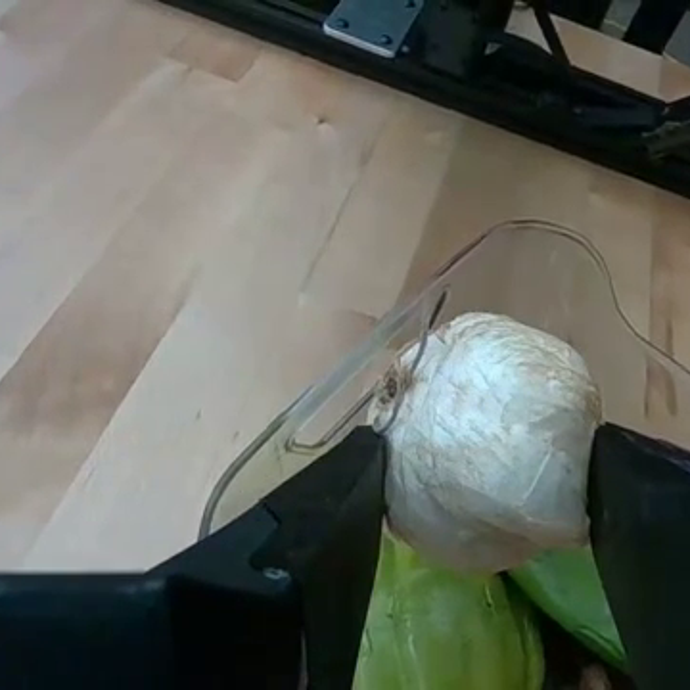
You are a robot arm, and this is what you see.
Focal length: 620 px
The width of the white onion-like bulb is 3 centimetres.
